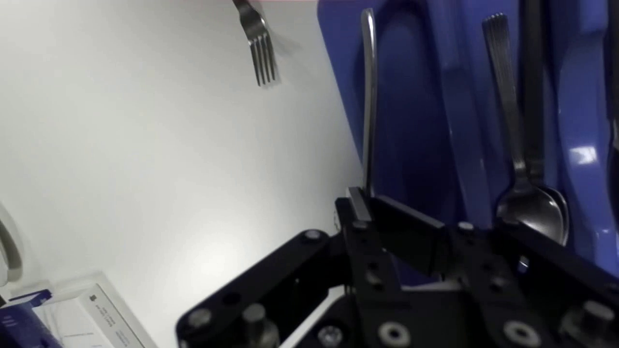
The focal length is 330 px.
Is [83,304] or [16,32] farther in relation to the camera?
[83,304]

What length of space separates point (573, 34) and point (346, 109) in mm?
142

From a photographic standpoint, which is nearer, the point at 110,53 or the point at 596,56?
the point at 596,56

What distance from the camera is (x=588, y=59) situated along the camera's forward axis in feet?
0.650

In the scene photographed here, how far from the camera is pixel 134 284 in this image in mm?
534

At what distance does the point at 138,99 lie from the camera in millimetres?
368

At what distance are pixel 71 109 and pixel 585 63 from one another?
1.678ft

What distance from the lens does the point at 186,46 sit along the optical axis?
0.318 m

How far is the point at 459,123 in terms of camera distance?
243 mm

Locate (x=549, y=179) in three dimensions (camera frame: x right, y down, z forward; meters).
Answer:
(0.178, 0.004, 0.240)

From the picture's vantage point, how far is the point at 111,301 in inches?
22.91

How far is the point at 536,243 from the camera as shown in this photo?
11.2cm

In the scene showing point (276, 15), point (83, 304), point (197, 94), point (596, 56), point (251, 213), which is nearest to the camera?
point (596, 56)

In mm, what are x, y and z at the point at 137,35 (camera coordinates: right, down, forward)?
(-168, -140, 333)

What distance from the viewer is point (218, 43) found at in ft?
0.995

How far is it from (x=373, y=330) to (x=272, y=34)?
0.863 ft

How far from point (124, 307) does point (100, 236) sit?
15.0 cm
